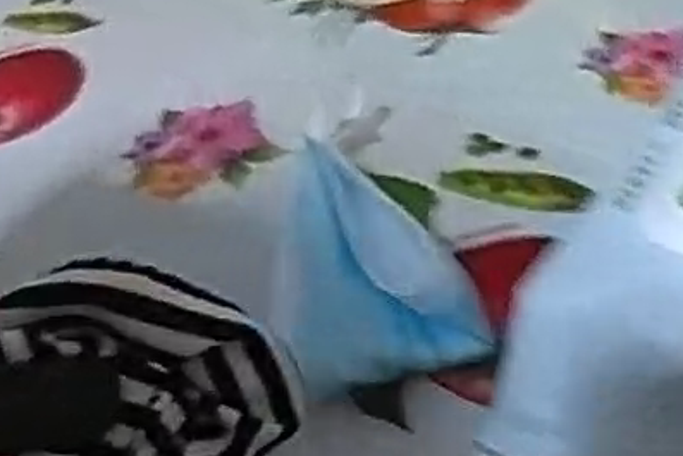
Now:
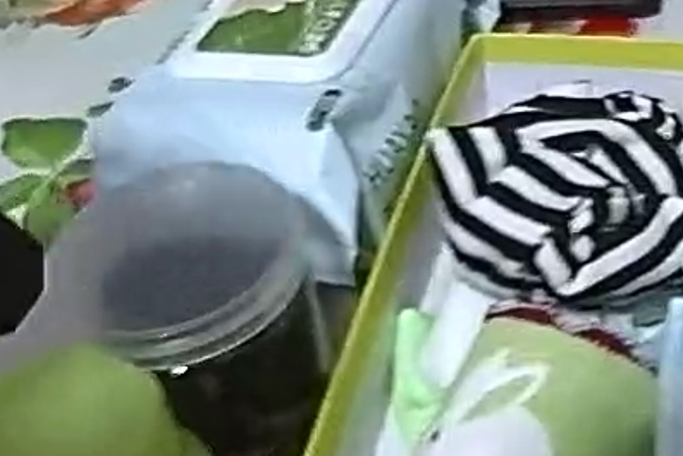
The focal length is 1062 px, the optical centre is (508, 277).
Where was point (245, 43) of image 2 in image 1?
out of view
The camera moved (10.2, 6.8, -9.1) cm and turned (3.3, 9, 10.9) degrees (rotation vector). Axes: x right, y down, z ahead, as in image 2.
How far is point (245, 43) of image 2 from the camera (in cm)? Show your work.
In image 1: out of view, so can't triangulate
Estimated depth ~ 32.8 cm
